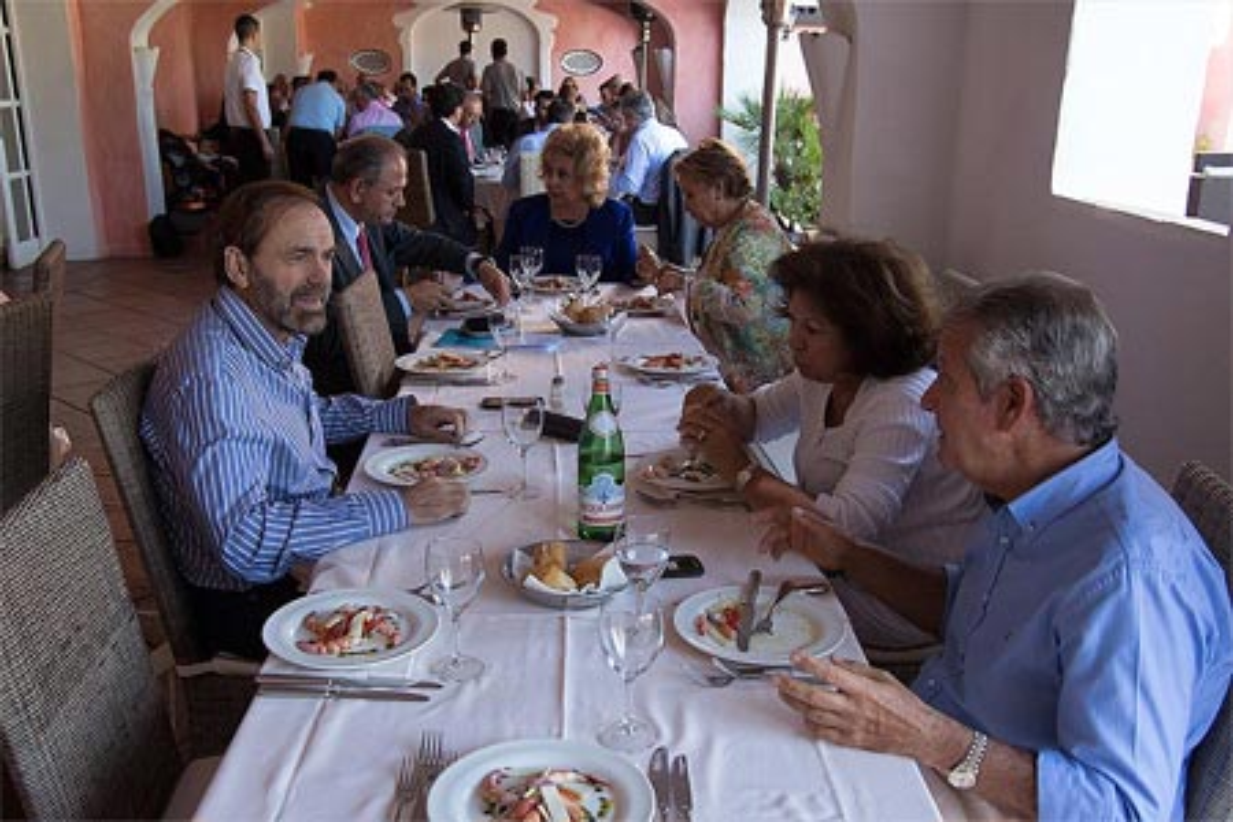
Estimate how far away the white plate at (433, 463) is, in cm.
234.0
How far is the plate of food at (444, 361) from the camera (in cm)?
307.2
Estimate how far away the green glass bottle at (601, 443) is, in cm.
198.3
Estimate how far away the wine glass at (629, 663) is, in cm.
133.6
